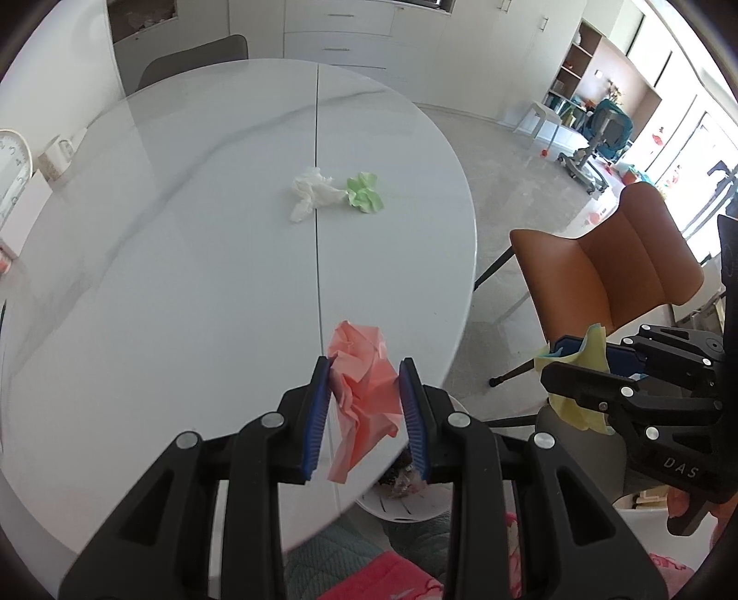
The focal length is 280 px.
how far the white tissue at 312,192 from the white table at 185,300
7.6 inches.
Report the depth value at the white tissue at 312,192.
12.6 inches.
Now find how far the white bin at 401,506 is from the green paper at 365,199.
21.1 inches.
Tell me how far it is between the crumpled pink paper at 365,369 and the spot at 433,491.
20.4 inches.
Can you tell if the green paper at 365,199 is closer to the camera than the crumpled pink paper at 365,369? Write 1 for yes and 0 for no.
0
